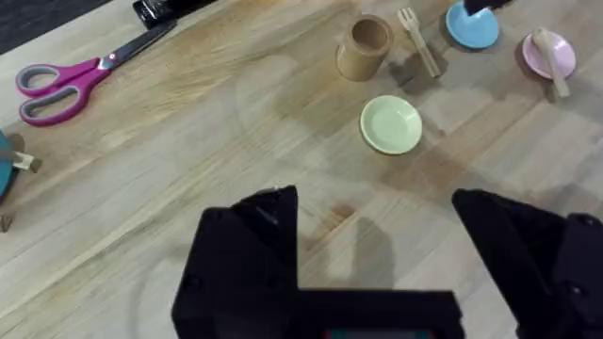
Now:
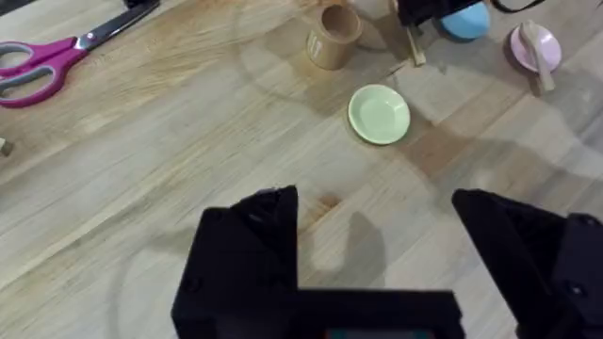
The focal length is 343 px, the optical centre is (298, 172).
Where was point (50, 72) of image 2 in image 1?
[75, 92]
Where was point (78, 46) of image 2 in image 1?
[101, 67]
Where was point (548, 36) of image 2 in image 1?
[562, 42]
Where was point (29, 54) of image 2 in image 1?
[56, 75]
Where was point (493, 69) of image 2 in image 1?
[505, 77]
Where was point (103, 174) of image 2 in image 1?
[124, 188]
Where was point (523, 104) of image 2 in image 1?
[537, 111]
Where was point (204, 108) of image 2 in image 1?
[220, 123]
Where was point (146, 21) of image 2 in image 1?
[164, 41]
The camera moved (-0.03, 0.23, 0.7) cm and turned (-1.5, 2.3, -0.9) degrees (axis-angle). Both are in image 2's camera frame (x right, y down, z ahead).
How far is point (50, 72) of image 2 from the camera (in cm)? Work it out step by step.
In image 1: (75, 92)
Lens distortion: small
Corrected for the turn = (75, 92) rotated by (1.5, -2.3, 0.9) degrees = (55, 76)
Parallax in x = 55 - 50 = 5 px, too small to triangulate
Estimated depth ~ 37.9 cm
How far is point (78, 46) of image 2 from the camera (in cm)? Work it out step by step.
In image 1: (101, 67)
Lens distortion: small
Corrected for the turn = (101, 67) rotated by (1.5, -2.3, 0.9) degrees = (82, 51)
Parallax in y = 51 - 46 = 5 px, too small to triangulate
Estimated depth ~ 38.7 cm
